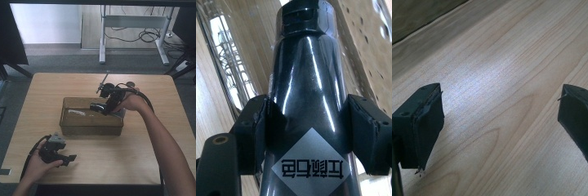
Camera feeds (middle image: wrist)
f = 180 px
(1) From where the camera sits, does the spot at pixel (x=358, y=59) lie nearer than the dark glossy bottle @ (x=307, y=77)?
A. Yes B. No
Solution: B. No
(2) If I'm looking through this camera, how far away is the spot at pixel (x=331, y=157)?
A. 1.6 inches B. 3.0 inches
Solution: B. 3.0 inches
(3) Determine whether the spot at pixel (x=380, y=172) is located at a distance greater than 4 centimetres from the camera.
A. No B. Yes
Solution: B. Yes
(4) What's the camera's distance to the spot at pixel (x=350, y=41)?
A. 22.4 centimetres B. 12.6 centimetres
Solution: A. 22.4 centimetres
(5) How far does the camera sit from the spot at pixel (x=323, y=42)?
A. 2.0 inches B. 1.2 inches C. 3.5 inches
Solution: C. 3.5 inches
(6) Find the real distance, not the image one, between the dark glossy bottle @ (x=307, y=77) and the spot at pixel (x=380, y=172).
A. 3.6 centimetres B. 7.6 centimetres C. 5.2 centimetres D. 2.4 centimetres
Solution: C. 5.2 centimetres
